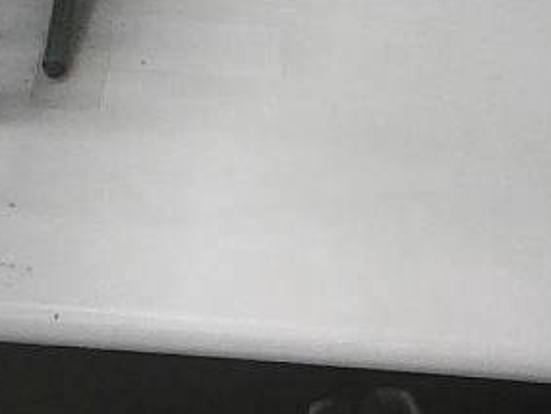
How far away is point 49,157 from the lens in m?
0.398

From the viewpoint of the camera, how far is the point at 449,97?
41.3cm

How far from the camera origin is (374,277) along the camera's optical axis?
0.373 metres

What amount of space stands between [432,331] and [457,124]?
9.7cm

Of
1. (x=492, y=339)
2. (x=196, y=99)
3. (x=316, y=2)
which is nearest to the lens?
(x=492, y=339)

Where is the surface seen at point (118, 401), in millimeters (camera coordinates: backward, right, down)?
(-930, -149, 186)

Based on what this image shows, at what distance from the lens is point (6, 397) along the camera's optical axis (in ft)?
3.193

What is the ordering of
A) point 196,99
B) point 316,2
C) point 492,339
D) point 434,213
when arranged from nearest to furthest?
point 492,339 < point 434,213 < point 196,99 < point 316,2

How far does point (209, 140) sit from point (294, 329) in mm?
92

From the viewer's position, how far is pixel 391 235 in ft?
1.251

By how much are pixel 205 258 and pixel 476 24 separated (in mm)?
168

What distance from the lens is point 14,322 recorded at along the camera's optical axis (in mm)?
365

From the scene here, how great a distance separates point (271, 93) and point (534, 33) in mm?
125

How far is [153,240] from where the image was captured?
0.380 meters

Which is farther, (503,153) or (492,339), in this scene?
(503,153)

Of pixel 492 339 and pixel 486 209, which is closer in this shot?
pixel 492 339

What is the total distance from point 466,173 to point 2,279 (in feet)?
0.621

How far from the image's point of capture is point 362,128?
0.405m

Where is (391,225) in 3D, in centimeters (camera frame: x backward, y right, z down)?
(-38.3, 4.7, 0.7)

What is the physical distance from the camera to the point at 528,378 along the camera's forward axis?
36.1 cm

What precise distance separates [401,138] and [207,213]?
0.291 feet

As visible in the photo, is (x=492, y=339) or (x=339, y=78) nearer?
(x=492, y=339)

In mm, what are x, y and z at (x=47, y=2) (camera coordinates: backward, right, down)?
(-436, -101, -91)
